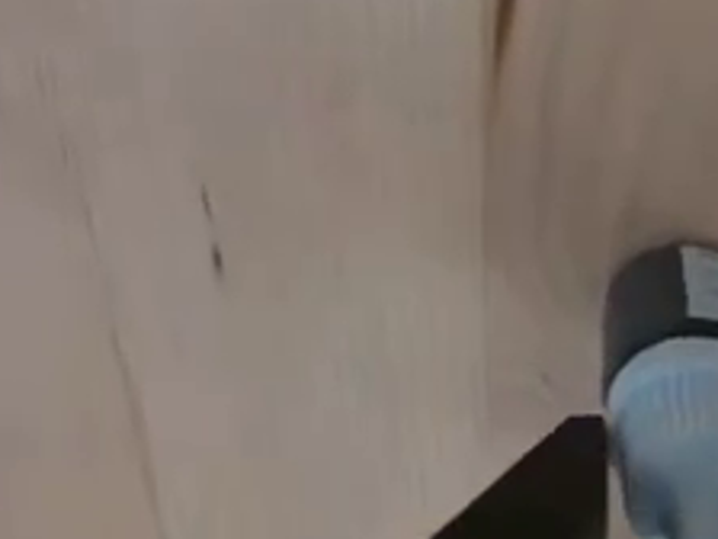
<question>Pick the farther one: the whitish cap at <684, 376> or pixel <408, 190>.
[a] pixel <408, 190>
[b] the whitish cap at <684, 376></question>
<answer>[a] pixel <408, 190></answer>
<question>how far away is pixel <290, 537> from the camera in this shot
[a] 0.037 m
[b] 0.075 m
[c] 0.313 m
[d] 0.153 m</question>
<answer>[d] 0.153 m</answer>
<question>For pixel <331, 181> and pixel <713, 354>, which is farther from the camera?
[a] pixel <331, 181>
[b] pixel <713, 354></question>
<answer>[a] pixel <331, 181></answer>
<question>What is the depth value of pixel <379, 299>?
[a] 0.134 m
[b] 0.062 m</question>
<answer>[a] 0.134 m</answer>
<question>What's the z-distance of pixel <415, 155> from the camera?
[a] 0.125 m
[b] 0.254 m</question>
<answer>[a] 0.125 m</answer>
<question>Estimate how far from the lens pixel <59, 139> is.
[a] 0.209 m
[b] 0.135 m</question>
<answer>[b] 0.135 m</answer>
